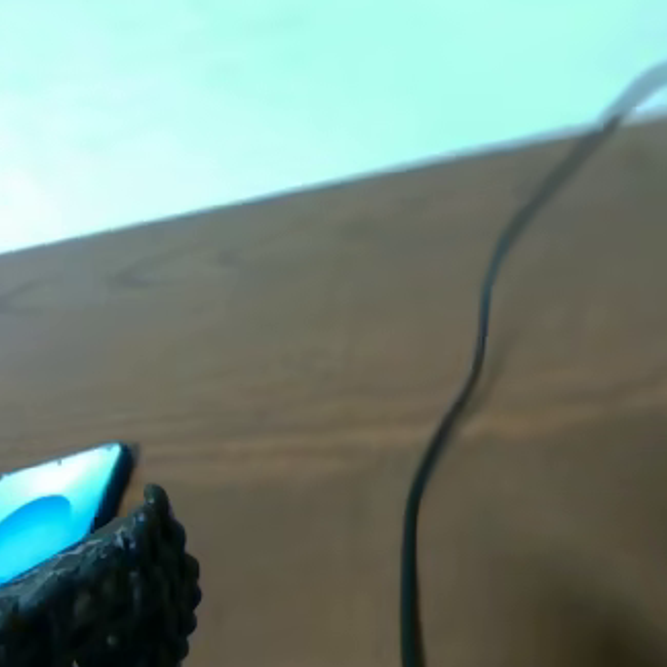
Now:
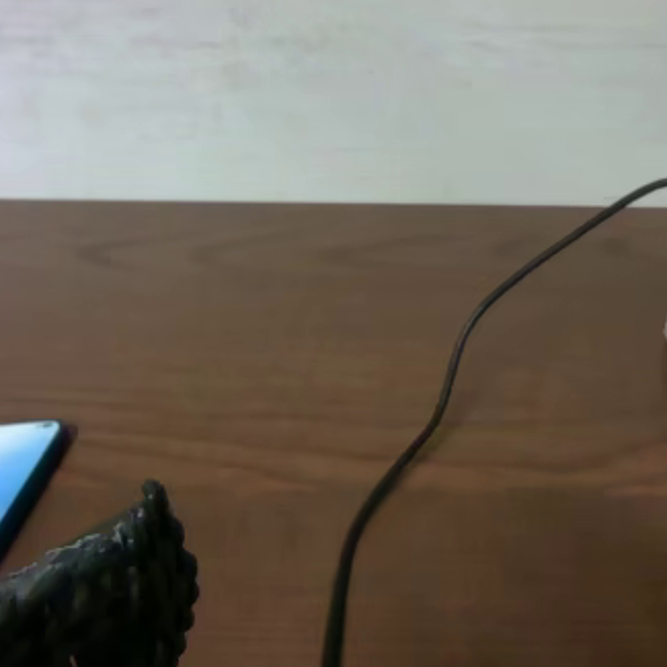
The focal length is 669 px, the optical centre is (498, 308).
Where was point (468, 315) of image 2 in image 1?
[495, 260]
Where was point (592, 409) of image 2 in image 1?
[635, 329]
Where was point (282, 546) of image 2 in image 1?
[348, 523]
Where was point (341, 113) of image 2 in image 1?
[330, 85]
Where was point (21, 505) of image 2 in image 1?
[99, 528]
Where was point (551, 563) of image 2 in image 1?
[616, 492]
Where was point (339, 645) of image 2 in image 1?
[418, 608]
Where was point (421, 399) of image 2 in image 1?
[461, 353]
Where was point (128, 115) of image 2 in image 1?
[126, 136]
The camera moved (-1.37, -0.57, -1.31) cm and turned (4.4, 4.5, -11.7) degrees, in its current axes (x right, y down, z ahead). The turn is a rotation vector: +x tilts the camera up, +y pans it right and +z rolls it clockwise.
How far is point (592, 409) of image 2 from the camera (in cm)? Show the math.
Same point in image 1: (635, 329)
Lens distortion: small
With the camera's turn undone = (635, 329) rotated by (-4.4, -4.5, 11.7) degrees = (570, 402)
Parallax in x = 570 - 592 = -22 px
Pixels from centre = 570 - 498 = 72 px
Depth = (focal length * move right - pixels from centre * move ahead) / parallax = (669 * (-1.37) - 72 * (-1.31)) / (-22) = (-916.53 - (-94.32)) / (-22) = -822.21 / (-22) = 37.4 cm
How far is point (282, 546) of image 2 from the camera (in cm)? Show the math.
Same point in image 1: (348, 523)
Lens distortion: small
With the camera's turn undone = (348, 523) rotated by (-4.4, -4.5, 11.7) degrees = (239, 544)
Parallax in x = 239 - 282 = -43 px
Pixels from centre = 239 - 498 = -259 px
Depth = (focal length * move right - pixels from centre * move ahead) / parallax = (669 * (-1.37) - (-259) * (-1.31)) / (-43) = (-916.53 - 339.29) / (-43) = -1255.82 / (-43) = 29.2 cm
